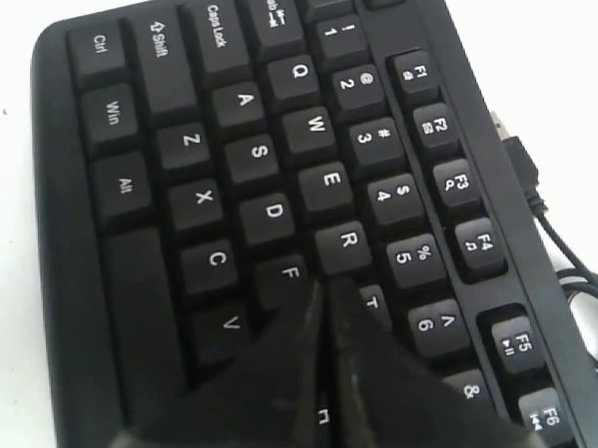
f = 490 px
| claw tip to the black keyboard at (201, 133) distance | 72mm |
